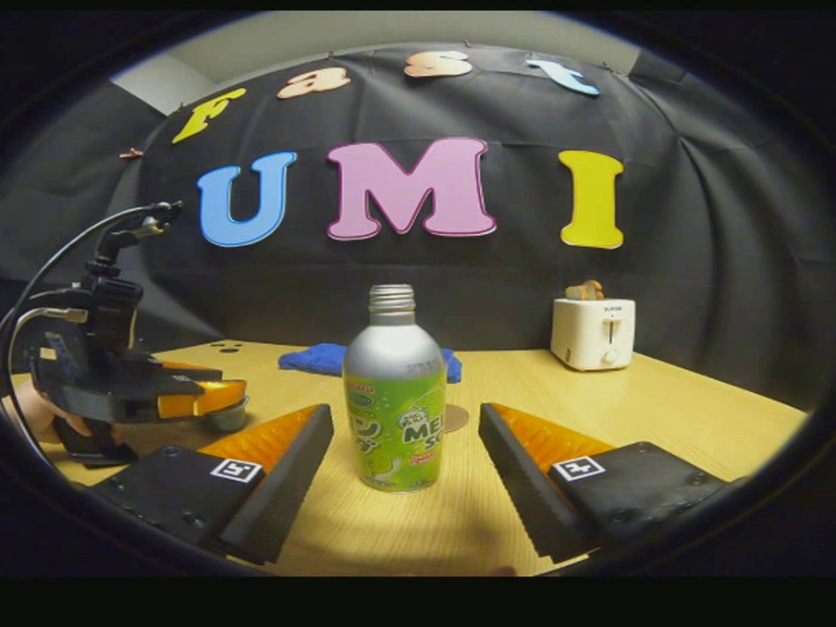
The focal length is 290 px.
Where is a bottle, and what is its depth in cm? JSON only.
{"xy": [396, 395], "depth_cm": 16.4}
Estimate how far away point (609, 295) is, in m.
0.59
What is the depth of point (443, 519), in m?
0.15
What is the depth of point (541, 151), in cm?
54.7
